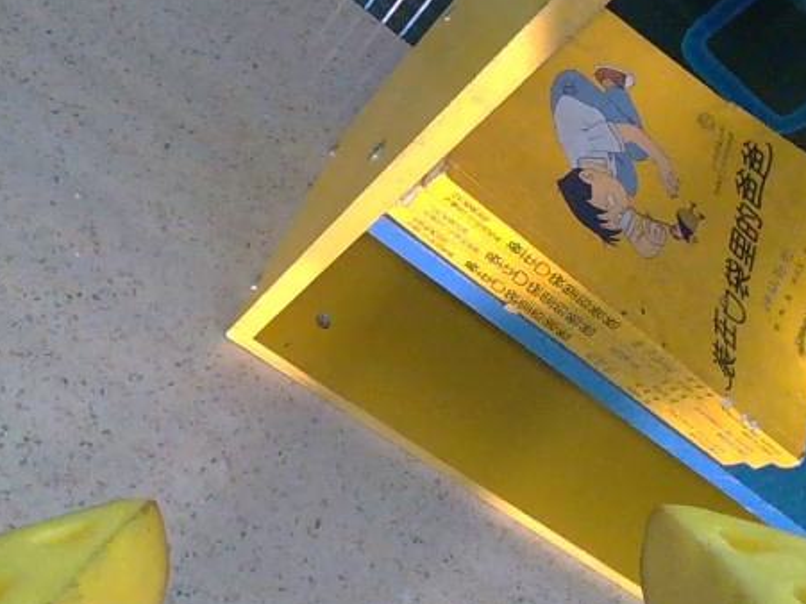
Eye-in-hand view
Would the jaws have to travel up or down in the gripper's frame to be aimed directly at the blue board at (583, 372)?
down
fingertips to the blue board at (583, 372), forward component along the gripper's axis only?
0.194 m
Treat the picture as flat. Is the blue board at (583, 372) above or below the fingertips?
above
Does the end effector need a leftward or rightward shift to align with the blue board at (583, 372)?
right
